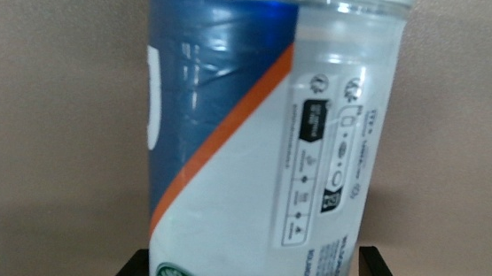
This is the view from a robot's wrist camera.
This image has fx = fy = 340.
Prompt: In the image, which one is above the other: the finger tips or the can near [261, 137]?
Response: the can near [261, 137]

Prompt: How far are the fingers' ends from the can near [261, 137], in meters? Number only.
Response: 0.096

